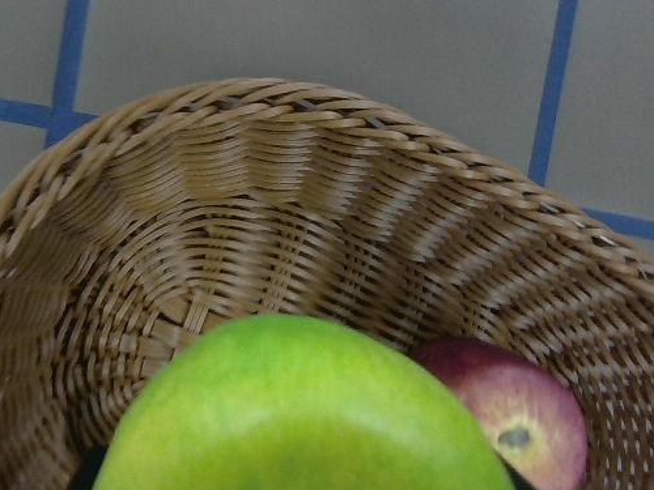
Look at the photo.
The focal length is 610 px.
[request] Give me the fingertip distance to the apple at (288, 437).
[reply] I'd put it at 4.3 centimetres.
